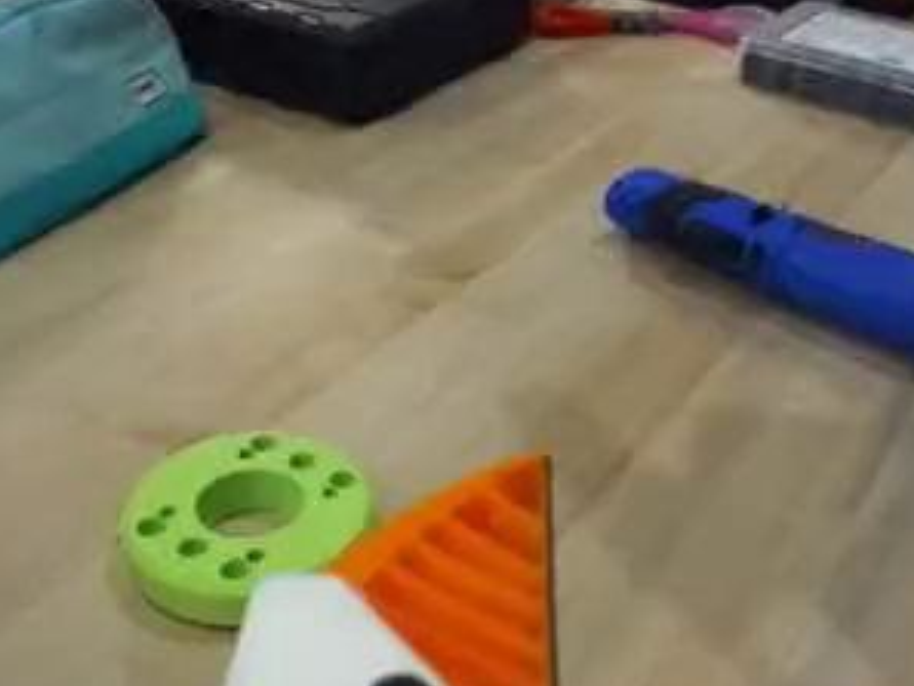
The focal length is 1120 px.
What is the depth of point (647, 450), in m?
0.476
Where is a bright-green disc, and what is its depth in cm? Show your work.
Pixel: (247, 506)
Edges: (140, 581), (336, 453)
Apparent size = sqrt((336 - 140)^2 + (581 - 453)^2) = 234 px
Physical size: about 8.6 cm
Depth = focal length * physical size / apparent size = 1120 * 8.6 / 234 = 41.2 cm
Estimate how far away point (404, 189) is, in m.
0.658
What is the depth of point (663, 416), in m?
0.496
